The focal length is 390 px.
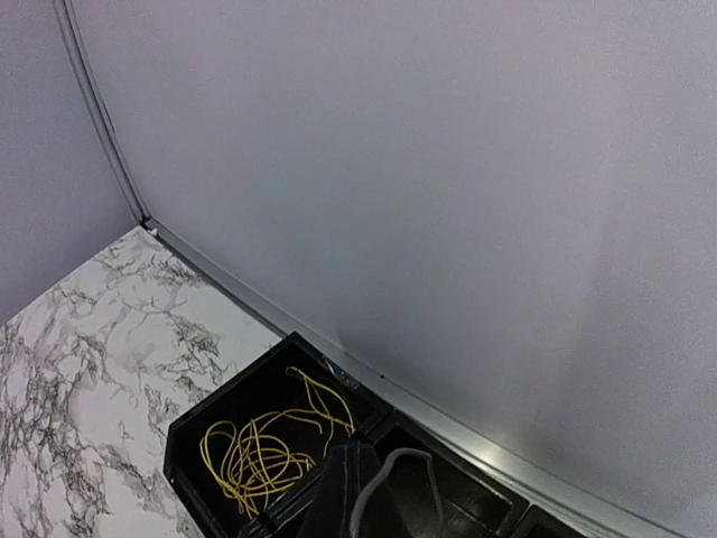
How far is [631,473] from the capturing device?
0.21 metres

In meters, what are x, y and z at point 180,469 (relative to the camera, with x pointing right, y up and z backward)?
(-0.145, -0.175, -0.281)

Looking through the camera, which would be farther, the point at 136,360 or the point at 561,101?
the point at 136,360

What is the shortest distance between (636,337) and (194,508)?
336mm

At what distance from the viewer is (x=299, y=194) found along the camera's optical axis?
0.993 ft

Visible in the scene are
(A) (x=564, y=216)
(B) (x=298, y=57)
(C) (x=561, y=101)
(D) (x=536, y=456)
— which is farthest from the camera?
(D) (x=536, y=456)

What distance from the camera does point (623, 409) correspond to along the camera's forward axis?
0.19 m

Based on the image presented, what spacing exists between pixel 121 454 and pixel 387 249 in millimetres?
354

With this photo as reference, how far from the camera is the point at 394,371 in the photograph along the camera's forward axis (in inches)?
14.35

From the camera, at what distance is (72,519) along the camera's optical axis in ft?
0.89

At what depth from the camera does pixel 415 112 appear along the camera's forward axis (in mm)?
186

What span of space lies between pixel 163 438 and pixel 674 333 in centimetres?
44.0

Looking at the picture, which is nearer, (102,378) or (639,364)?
(639,364)

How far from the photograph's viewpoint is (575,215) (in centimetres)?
15.5

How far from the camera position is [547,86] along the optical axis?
0.433 ft

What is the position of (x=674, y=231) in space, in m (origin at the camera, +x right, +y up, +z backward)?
(0.136, 0.015, -0.121)

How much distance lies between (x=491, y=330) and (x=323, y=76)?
0.19m
